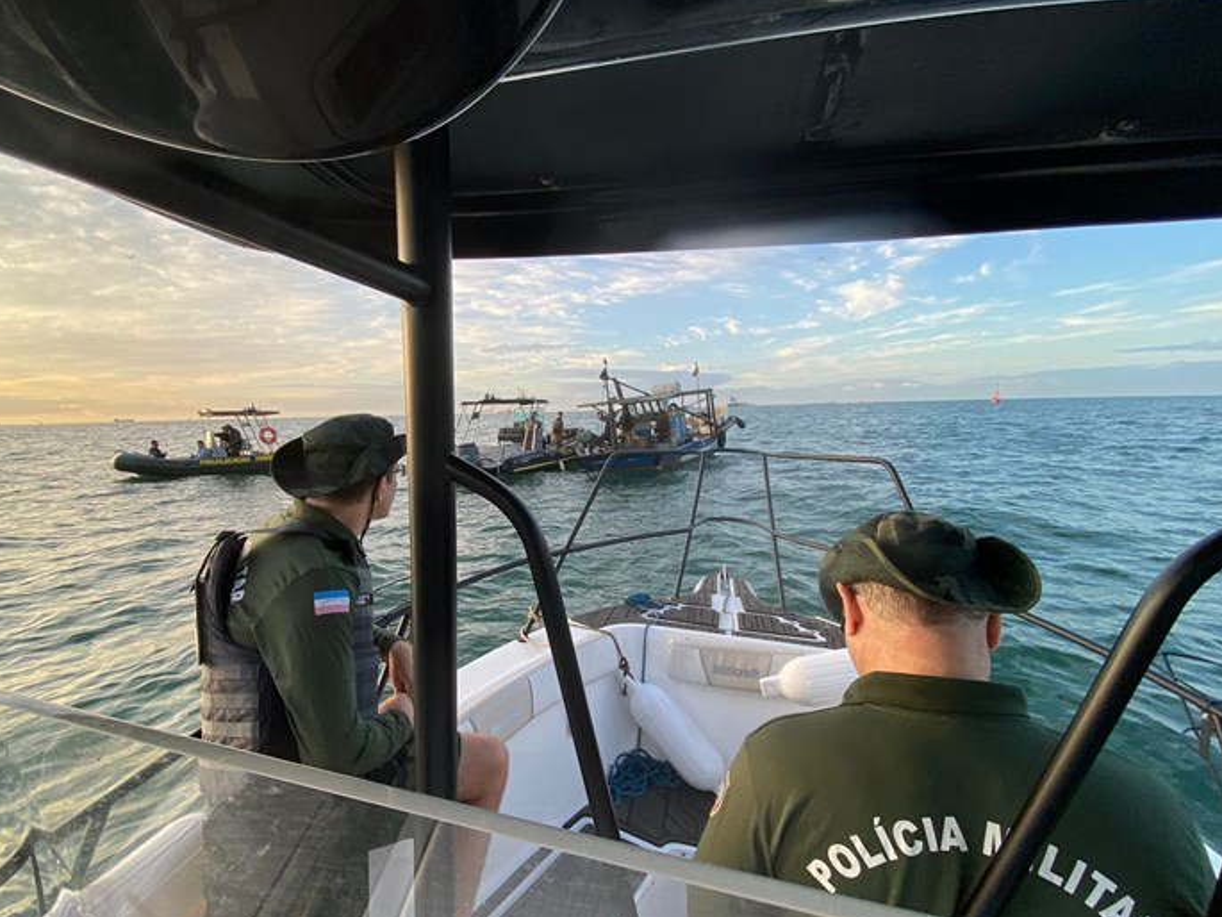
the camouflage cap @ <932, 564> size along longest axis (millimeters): 328
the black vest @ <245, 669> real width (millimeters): 437
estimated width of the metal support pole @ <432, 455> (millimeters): 52
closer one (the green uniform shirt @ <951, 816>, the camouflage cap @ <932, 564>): green uniform shirt
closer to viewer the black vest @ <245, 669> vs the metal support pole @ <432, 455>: metal support pole
